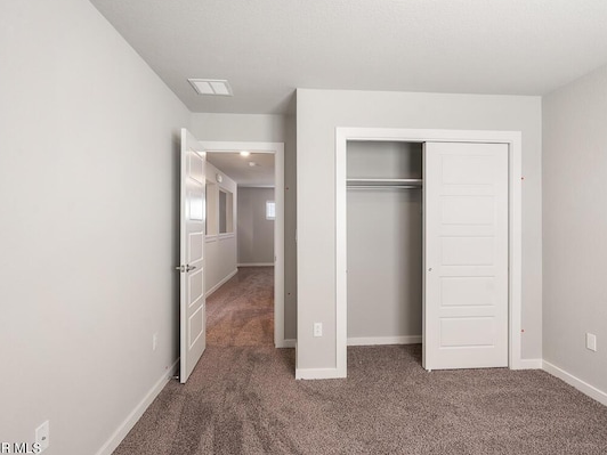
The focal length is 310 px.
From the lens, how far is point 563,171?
8.20 ft

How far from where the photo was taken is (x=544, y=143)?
270cm

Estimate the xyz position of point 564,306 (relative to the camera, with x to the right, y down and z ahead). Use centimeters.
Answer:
(220, 66, 250)

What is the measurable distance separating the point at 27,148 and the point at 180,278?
1.66 meters

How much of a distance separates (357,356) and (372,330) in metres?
0.41

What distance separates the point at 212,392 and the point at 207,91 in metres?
2.47

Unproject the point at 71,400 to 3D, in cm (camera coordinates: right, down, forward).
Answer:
(-110, 83, 159)

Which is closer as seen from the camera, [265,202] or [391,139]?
[391,139]

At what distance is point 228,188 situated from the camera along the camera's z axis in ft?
26.4

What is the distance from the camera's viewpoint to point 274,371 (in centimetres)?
283

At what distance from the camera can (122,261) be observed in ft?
6.69

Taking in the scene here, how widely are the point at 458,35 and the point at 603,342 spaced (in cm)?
240

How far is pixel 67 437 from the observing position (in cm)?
156

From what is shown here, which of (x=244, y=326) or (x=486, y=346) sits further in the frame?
(x=244, y=326)

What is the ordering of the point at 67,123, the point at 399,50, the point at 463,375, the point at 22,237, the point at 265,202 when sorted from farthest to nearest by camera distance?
the point at 265,202 > the point at 463,375 > the point at 399,50 > the point at 67,123 > the point at 22,237

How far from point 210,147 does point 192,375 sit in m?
2.18

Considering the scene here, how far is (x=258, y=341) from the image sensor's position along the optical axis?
3553 mm

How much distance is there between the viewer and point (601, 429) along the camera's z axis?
1.88 meters

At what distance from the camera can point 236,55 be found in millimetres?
2180

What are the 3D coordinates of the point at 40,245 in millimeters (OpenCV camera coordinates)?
(-1085, 76, 1389)

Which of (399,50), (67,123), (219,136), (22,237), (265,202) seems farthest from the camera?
(265,202)

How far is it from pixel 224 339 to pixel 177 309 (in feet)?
2.95
